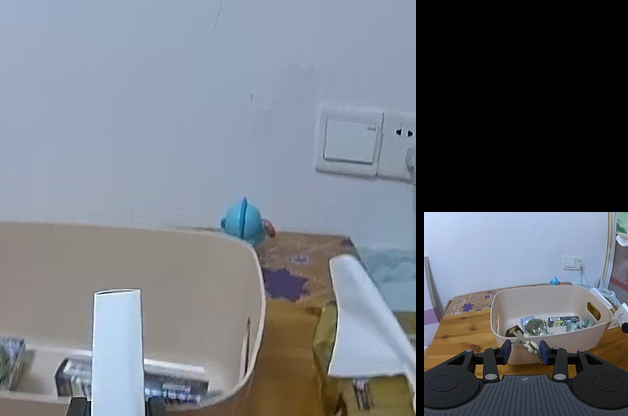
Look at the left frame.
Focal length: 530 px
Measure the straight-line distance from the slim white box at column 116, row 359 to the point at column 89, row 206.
approx. 60.2 centimetres
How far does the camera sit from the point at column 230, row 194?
approx. 71.2 centimetres
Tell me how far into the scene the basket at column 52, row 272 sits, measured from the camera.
approx. 40.9 centimetres
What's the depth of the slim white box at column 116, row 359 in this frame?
approx. 13.1 centimetres
